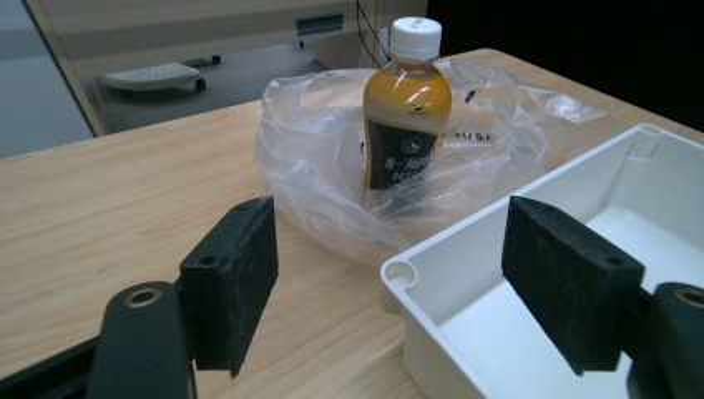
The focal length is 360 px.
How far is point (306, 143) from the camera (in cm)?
25.3
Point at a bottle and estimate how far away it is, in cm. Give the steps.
Location: (407, 88)
Edges: (364, 103), (450, 103)
Span in pixels = 450 − 364 = 86 px
True span ≈ 5.5 cm
Distance from the camera = focal length × true span ÷ span in pixels = 360 × 5.5 ÷ 86 = 23.0 cm
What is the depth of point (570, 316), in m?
0.075
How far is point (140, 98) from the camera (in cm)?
173.4
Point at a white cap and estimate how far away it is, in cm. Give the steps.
Location: (417, 30)
Edges: (391, 38), (440, 38)
Span in pixels = 440 − 391 = 49 px
True span ≈ 2.9 cm
Distance from the camera = focal length × true span ÷ span in pixels = 360 × 2.9 ÷ 49 = 21.3 cm
